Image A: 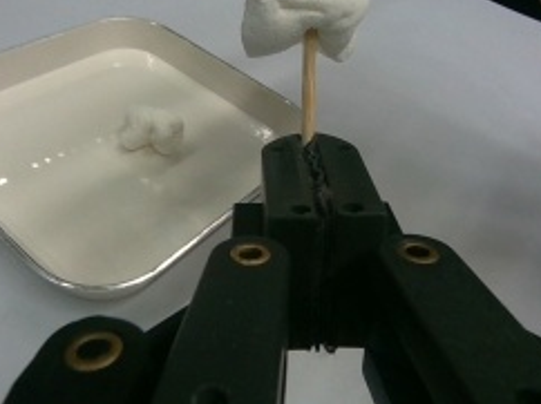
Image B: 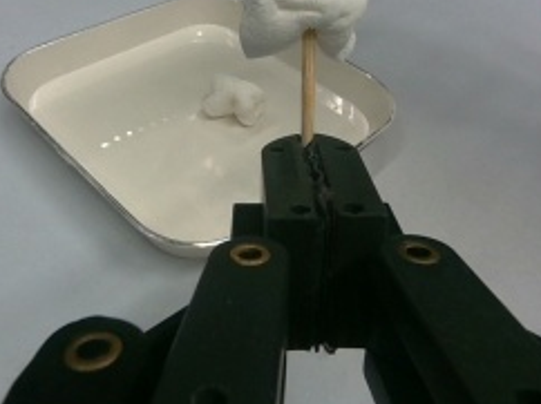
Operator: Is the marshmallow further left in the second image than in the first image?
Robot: No.
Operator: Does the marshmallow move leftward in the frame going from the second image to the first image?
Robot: Yes.
